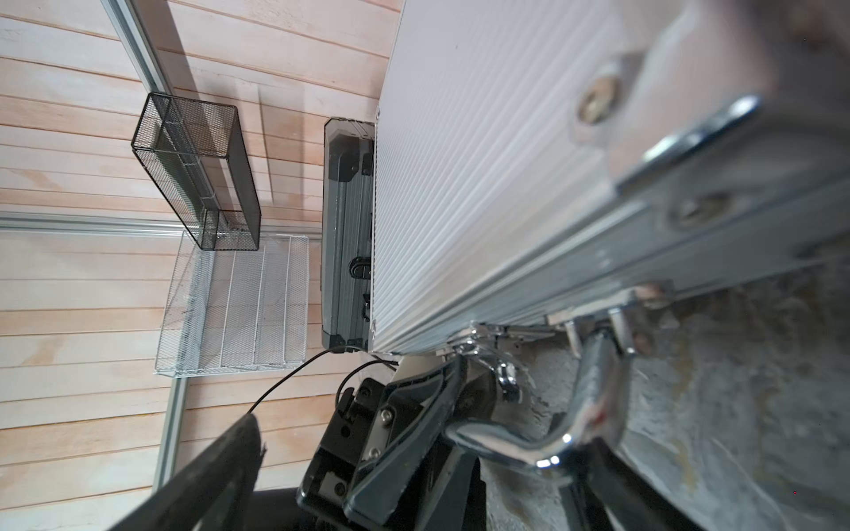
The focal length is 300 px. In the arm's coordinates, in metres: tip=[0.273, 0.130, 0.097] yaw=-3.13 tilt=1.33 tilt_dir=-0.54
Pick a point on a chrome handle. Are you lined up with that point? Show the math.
Chrome handle: at (552, 442)
Spot straight below the gripper: (620, 402)
Offset right in the image: about 0.026 m (as if seen from straight overhead; perspective puts the point's pixel left of the landing spot)
Offset up in the image: about 0.005 m (as if seen from straight overhead; perspective puts the point's pixel below the landing spot)
Image right, in the arm's axes = (cos(yaw), sin(yaw)) = (cos(-3.13), sin(-3.13)) = (-1.000, -0.012)
Image up, in the arm's axes = (-sin(yaw), cos(yaw)) = (0.012, -1.000)
Move = offset right * image right + offset up * image up = 0.026 * (-1.000, -0.012) + 0.005 * (0.012, -1.000) = (-0.026, -0.005) m
Goal = tip + move = (0.273, 0.130) + (-0.026, -0.005) = (0.247, 0.125) m
Distance to move = sqrt((-0.026)^2 + (-0.005)^2) = 0.026 m
Lined up (within 0.02 m)? 0.026 >= 0.02, so no
